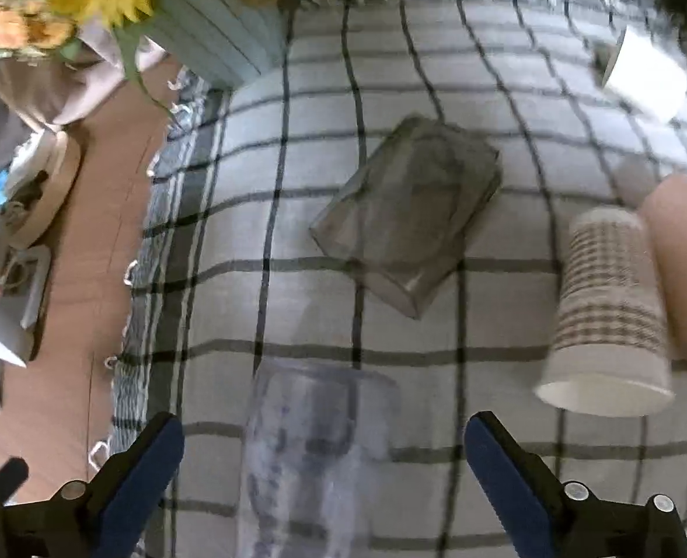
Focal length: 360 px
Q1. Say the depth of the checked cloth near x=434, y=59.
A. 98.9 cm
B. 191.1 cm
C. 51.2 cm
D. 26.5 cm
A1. D. 26.5 cm

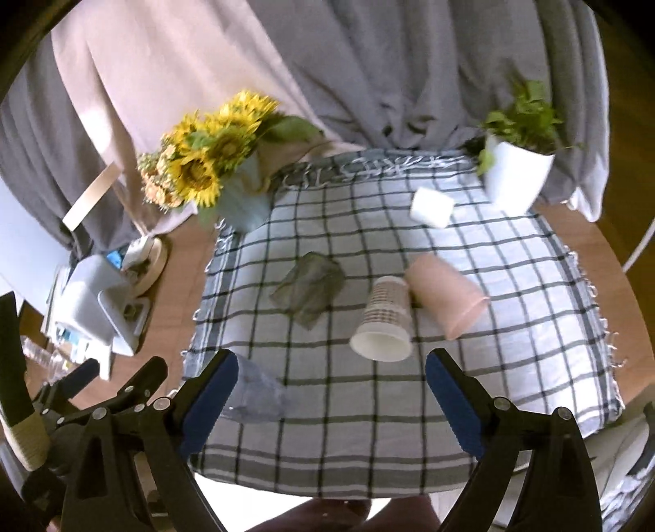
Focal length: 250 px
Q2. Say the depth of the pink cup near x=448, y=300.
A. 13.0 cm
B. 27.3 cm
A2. B. 27.3 cm

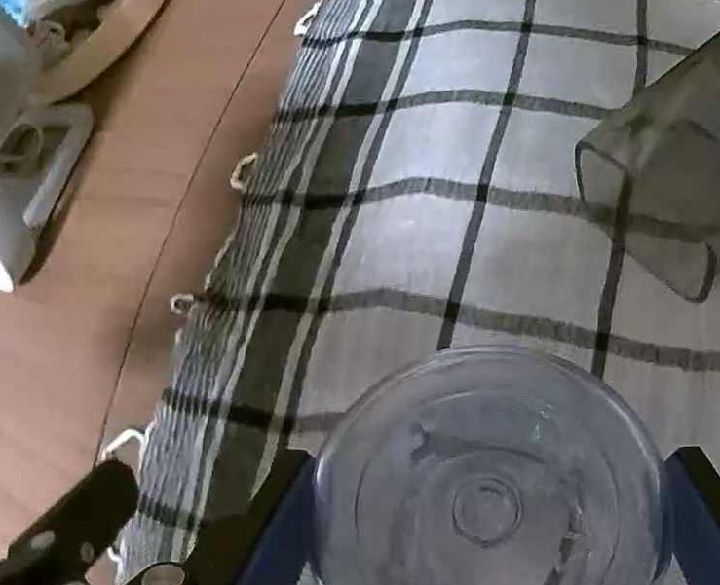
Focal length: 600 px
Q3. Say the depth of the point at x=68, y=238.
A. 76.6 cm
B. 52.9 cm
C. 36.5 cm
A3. C. 36.5 cm

